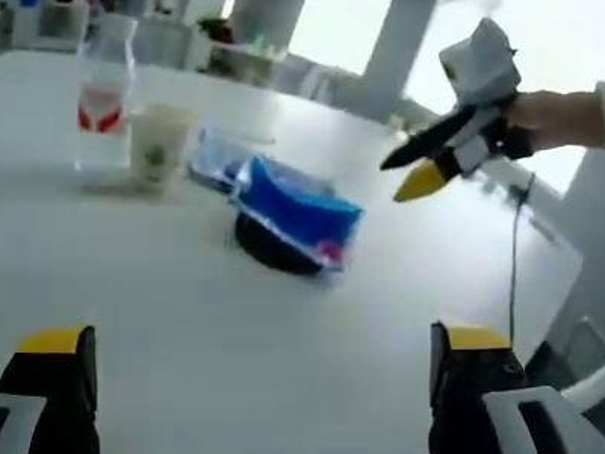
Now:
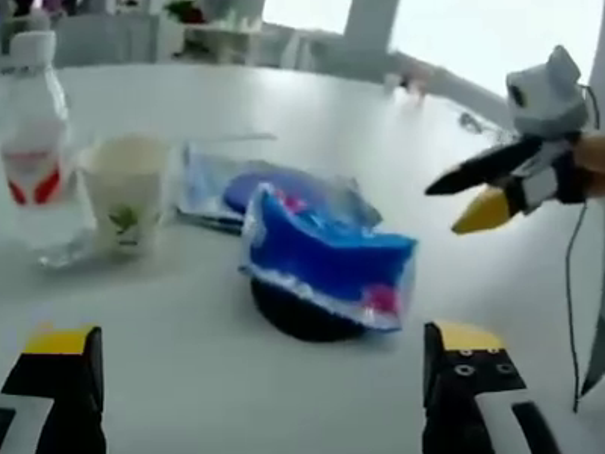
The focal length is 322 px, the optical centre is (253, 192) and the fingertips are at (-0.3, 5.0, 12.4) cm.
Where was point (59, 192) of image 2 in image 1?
[115, 128]
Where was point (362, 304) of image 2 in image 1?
[317, 251]
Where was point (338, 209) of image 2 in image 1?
[311, 189]
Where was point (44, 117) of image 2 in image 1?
[120, 74]
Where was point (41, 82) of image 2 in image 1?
[120, 45]
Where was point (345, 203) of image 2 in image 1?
[320, 193]
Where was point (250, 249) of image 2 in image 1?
[239, 192]
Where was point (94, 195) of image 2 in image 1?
[135, 140]
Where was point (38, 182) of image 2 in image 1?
[103, 116]
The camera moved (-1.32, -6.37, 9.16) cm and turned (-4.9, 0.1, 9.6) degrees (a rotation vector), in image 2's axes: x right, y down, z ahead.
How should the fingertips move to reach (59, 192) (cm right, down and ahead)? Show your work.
Same point in image 1: (115, 128)
Lens distortion: too large to triangulate
Estimated depth ≈ 19.0 cm
Right of the camera ≈ -13.1 cm
Down from the camera ≈ 0.0 cm
Offset = (right, down, depth) − fingertips = (-13.1, 0.0, 19.0) − (-0.3, 5.0, 12.4) = (-12.8, -5.0, 6.6) cm
Between the fingers? no
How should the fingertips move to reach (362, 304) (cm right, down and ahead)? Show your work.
Same point in image 1: (317, 251)
Lens distortion: too large to triangulate
Estimated depth ≈ 21.4 cm
Right of the camera ≈ 7.9 cm
Down from the camera ≈ 8.1 cm
Offset = (right, down, depth) − fingertips = (7.9, 8.1, 21.4) − (-0.3, 5.0, 12.4) = (8.2, 3.1, 9.0) cm
Between the fingers? no
